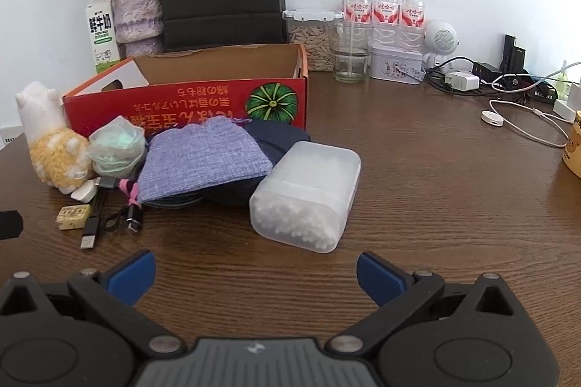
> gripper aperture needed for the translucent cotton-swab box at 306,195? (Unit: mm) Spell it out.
Sixty-three millimetres
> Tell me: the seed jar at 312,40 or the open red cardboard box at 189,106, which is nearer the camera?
The open red cardboard box
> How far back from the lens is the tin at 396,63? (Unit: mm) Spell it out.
Five hundred eighteen millimetres
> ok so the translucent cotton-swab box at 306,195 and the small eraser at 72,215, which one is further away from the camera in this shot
The small eraser
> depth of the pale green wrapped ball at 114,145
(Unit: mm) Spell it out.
Two hundred sixty-two millimetres
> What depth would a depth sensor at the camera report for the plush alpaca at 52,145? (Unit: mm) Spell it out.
Two hundred fifty-three millimetres
